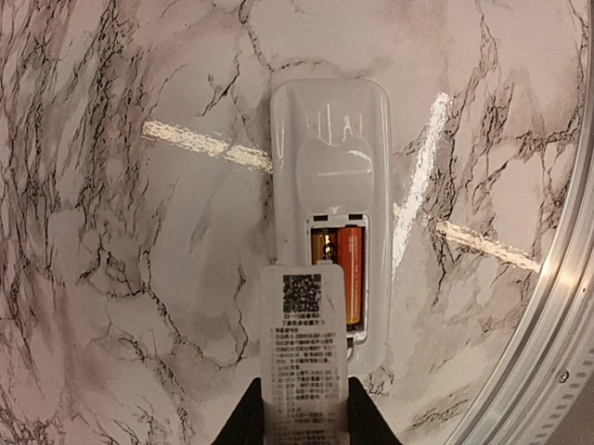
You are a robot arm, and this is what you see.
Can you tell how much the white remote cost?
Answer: No, the photo doesn't show what the remote cost.
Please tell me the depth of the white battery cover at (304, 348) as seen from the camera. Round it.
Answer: 8 cm.
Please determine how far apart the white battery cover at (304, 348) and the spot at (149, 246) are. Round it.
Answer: 10 cm.
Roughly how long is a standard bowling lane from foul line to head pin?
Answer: It's about 18.3 m, or 60 feet.
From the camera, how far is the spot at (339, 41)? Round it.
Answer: 13 cm.
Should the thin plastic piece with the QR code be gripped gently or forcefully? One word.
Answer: Gently
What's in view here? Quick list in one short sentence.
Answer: There's a white remote lying face down, batteries in its open compartment, a white cover with a QR code, black gripper fingers and a marble-patterned surface with a metallic rim.
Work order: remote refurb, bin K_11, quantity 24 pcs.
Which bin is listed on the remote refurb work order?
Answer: The work order lists bin K_11.
